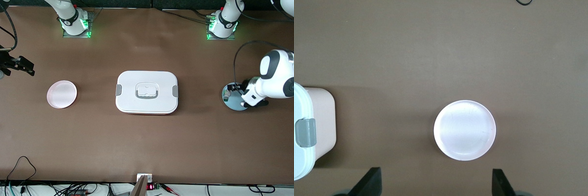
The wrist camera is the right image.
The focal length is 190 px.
What's the forward offset of the white box at [303, 133] from the fingertips along the tool axis? In metres, please. Digits only.

0.251

Along the approach axis, how far is the round pale-pink plate at [464, 130] ahead of the jaws? In metres, please. Digits only.

0.408

Would you need to slide right to line up with the round pale-pink plate at [464, 130]?

Yes.

Is the target, the white box at [303, 133], left or right of where the fingers are?

left

